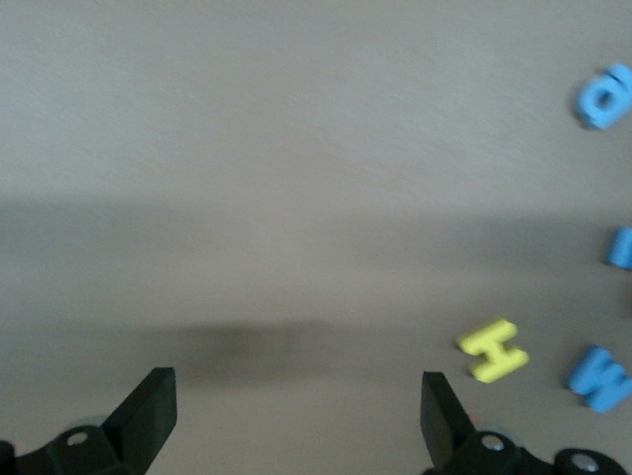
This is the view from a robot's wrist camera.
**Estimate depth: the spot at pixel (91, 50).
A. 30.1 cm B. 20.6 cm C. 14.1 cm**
B

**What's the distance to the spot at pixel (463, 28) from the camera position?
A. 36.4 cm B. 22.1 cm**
B

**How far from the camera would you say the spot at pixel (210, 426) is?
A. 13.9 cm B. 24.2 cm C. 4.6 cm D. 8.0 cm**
B

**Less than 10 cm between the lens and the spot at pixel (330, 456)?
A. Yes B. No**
B

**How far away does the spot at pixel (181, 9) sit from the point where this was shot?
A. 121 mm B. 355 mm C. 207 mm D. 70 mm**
C

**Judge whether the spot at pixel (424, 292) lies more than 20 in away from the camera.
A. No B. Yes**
A

